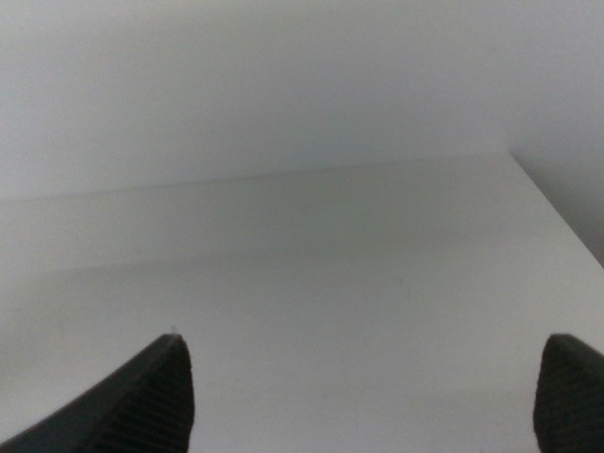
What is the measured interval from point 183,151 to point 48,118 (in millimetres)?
143

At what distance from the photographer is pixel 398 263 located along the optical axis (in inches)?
18.65

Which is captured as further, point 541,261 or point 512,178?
point 512,178

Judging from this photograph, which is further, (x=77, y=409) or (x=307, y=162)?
(x=307, y=162)

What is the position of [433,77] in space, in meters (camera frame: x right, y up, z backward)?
(0.141, 0.160, -0.603)

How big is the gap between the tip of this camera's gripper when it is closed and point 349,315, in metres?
0.306

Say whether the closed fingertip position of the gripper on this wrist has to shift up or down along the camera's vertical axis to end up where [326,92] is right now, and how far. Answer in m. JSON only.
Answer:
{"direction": "up", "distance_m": 0.176}

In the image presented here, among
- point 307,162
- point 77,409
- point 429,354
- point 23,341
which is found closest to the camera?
point 77,409

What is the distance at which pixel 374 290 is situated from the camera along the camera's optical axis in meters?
0.444

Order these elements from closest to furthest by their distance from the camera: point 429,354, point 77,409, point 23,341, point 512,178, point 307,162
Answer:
point 77,409 → point 429,354 → point 23,341 → point 512,178 → point 307,162

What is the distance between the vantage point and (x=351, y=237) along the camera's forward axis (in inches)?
20.46

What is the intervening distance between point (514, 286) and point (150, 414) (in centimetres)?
37.6

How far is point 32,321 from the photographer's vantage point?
457 mm

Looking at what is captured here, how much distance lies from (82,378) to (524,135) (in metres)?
0.508

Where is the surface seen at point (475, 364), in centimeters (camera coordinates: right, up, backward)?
(11.1, -8.8, -36.1)

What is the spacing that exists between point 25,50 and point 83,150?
114mm

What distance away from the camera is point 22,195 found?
67.8 cm

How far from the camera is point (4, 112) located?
62.9cm

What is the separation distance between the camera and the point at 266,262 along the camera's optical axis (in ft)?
1.637

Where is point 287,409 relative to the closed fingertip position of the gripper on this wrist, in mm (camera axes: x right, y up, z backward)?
(-22, -80, -232)

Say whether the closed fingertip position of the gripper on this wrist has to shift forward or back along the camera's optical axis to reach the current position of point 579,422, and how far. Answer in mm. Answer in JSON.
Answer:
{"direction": "back", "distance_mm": 21}

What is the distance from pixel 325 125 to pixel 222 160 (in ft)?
0.408

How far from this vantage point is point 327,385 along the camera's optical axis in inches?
14.28

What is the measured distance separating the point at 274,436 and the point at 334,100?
387 millimetres

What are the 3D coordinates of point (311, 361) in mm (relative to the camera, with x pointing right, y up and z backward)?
(6, -91, -383)

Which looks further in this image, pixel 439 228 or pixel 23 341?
pixel 439 228

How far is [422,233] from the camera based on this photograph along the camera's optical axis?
0.512 meters
